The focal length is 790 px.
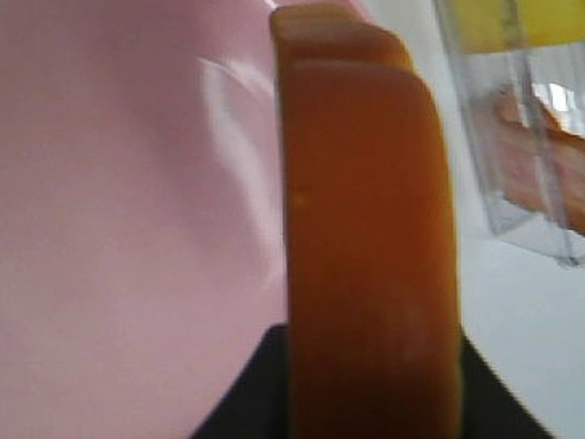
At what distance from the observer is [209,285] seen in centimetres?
30.0

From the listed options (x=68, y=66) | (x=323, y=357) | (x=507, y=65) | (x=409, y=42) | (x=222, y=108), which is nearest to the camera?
(x=323, y=357)

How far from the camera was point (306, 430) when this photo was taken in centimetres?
8.0

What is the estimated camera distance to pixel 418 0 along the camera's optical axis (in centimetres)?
34.2

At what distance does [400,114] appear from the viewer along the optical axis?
3.34 inches

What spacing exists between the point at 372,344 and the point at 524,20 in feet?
0.833

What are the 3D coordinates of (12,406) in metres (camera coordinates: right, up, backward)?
(-0.089, -0.059, -0.269)

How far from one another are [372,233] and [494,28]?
0.854 ft

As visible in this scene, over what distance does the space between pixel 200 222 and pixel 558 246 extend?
5.95 inches

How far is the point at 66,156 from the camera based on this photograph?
0.271 metres

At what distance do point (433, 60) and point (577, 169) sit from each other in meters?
0.084

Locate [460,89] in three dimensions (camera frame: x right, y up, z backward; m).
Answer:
(0.077, 0.060, -0.356)

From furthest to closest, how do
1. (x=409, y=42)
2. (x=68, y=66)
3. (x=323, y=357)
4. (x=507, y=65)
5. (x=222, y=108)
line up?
(x=409, y=42), (x=507, y=65), (x=222, y=108), (x=68, y=66), (x=323, y=357)

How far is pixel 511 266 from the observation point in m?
0.385

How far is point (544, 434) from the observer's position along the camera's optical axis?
86 millimetres

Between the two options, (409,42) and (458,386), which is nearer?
(458,386)

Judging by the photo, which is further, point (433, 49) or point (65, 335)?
point (433, 49)

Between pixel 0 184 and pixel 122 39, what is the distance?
62 mm

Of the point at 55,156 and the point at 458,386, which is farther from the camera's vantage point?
the point at 55,156

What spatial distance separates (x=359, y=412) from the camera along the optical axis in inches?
3.12

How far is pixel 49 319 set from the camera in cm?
27.3

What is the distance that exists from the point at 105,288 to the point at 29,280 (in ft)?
0.081

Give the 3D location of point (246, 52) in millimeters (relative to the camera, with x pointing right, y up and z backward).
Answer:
(-17, 62, -295)
